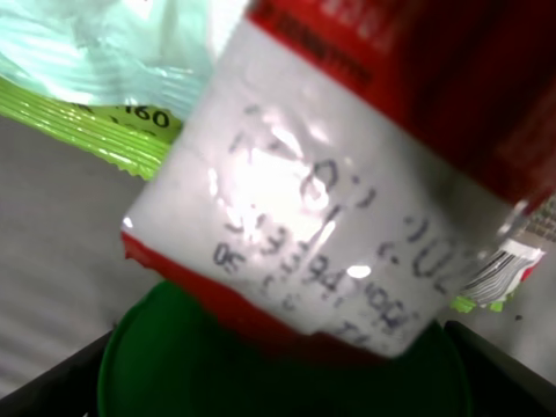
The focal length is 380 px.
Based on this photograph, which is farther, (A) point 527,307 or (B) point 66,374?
(A) point 527,307

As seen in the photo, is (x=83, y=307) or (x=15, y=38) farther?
(x=83, y=307)

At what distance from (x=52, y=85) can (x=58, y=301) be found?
0.247 feet

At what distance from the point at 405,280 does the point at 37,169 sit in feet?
0.309

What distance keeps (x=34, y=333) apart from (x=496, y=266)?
128 millimetres

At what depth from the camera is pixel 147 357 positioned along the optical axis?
6.8 centimetres

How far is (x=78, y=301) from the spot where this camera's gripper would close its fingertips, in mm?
62

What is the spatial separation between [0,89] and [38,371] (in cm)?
8.8

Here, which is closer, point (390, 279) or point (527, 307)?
point (390, 279)

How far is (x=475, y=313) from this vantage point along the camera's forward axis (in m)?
0.114

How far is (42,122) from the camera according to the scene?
0.082m

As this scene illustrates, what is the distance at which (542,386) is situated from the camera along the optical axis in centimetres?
6.1

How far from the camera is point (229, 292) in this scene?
3.8cm

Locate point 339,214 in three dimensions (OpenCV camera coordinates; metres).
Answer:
(0.005, 0.001, 0.031)

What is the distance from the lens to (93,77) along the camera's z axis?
0.055 metres

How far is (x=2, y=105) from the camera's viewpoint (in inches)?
3.22

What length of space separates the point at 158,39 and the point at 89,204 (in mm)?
64

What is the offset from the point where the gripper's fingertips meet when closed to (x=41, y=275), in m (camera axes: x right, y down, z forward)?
(-0.068, -0.016, 0.010)

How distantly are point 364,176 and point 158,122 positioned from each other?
53 millimetres

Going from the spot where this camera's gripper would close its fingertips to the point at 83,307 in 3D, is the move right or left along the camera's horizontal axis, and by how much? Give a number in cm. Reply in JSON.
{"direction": "left", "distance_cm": 5.9}

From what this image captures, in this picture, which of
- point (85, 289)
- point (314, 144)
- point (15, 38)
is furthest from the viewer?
point (85, 289)

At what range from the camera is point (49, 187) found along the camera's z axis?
9.5 cm

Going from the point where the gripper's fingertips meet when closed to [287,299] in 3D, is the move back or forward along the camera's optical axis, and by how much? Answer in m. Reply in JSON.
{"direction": "back", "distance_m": 0.060}

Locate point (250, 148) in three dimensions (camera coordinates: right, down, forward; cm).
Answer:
(-0.2, -0.5, 3.2)

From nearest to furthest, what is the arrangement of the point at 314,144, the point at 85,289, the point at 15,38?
the point at 314,144
the point at 15,38
the point at 85,289

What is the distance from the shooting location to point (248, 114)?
31 mm

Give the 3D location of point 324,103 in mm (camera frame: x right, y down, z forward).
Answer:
(4, -8, 29)
